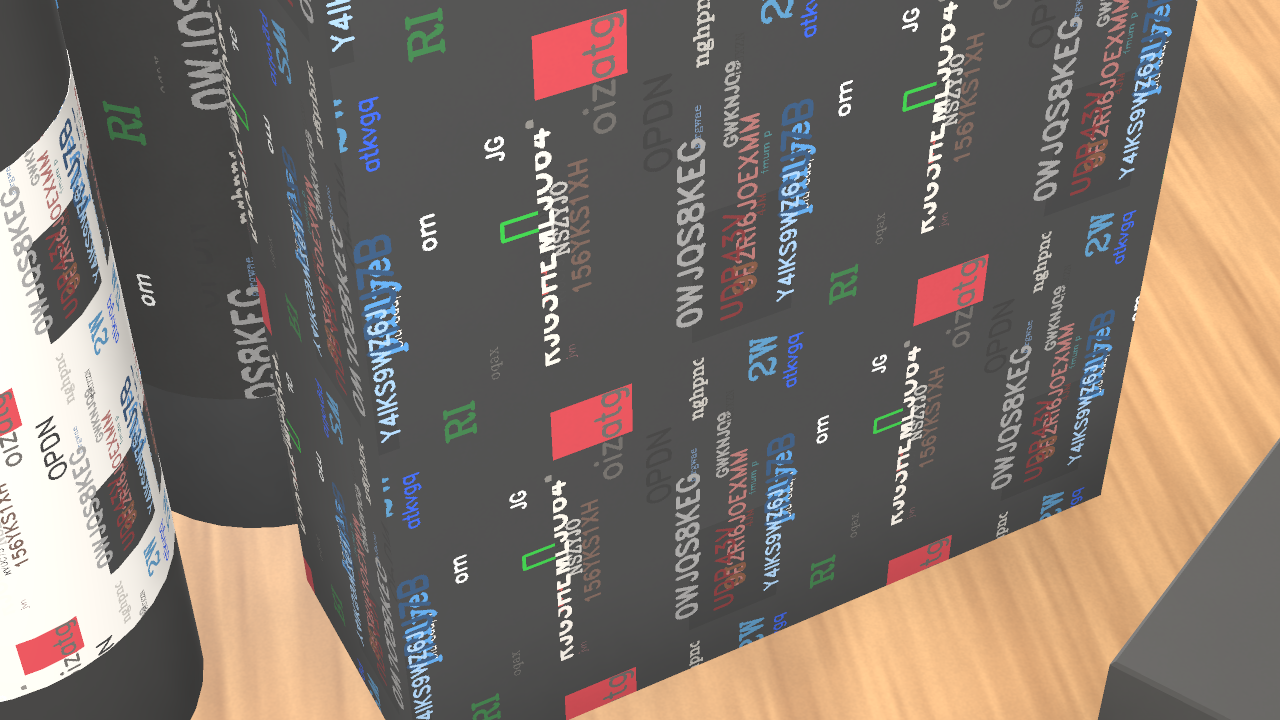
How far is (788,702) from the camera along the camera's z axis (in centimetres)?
43.3

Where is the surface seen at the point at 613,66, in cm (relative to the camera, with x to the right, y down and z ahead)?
(-0.4, -4.7, 33.1)

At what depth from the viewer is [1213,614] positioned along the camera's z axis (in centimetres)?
41.7

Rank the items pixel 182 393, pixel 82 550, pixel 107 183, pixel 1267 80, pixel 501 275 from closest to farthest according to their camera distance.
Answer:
pixel 501 275, pixel 82 550, pixel 107 183, pixel 182 393, pixel 1267 80

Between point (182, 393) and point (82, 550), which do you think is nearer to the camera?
point (82, 550)

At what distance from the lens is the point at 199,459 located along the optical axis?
460mm

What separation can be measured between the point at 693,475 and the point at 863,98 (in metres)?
0.084

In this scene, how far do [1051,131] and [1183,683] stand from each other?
0.364 feet

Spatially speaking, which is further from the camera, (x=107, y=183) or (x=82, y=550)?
(x=107, y=183)

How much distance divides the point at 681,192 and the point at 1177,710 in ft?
0.480

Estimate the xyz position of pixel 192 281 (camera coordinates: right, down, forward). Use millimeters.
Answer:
(-92, -16, 425)

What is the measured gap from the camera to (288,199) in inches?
14.01

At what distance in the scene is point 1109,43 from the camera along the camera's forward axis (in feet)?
1.265

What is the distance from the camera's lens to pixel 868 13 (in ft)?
1.151

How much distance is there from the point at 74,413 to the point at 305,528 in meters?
0.090

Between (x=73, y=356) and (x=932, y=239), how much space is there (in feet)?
0.524

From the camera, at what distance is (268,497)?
0.467 metres

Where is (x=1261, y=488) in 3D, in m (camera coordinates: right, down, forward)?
(0.134, 0.028, 0.444)

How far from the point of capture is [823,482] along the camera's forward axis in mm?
423

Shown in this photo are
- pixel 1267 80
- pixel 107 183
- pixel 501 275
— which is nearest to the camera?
pixel 501 275

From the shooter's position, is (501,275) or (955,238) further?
(955,238)

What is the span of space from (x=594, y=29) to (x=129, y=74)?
11.3 cm

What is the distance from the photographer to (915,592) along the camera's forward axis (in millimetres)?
456
